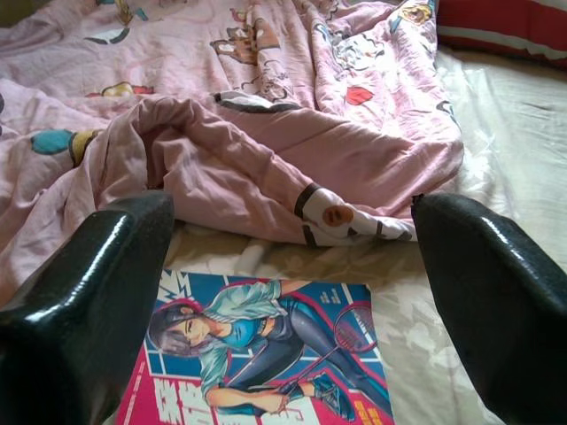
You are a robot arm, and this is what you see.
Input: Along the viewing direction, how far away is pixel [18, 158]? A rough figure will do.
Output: approximately 0.35 meters
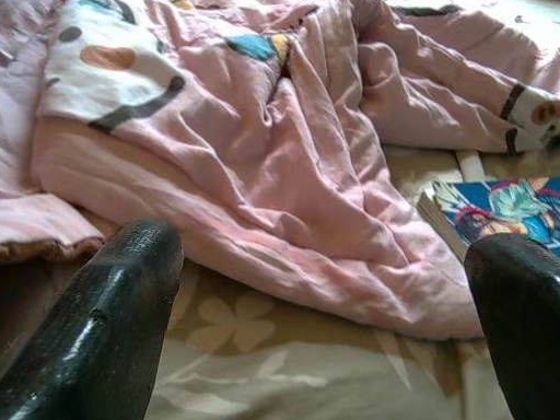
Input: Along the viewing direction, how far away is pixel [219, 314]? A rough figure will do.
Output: approximately 0.26 meters
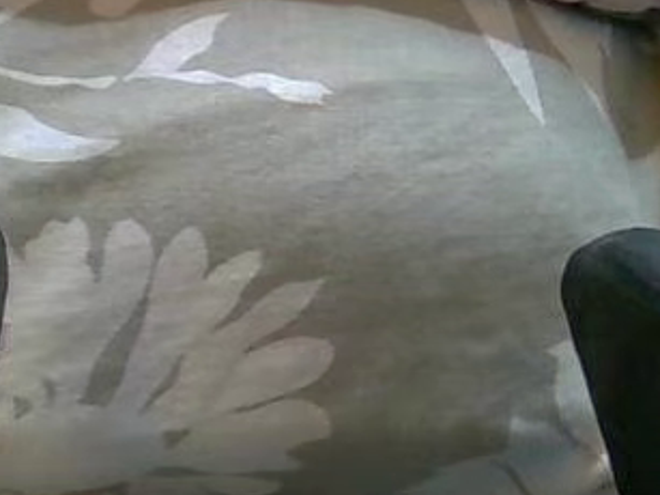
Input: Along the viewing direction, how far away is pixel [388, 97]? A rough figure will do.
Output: approximately 0.19 meters
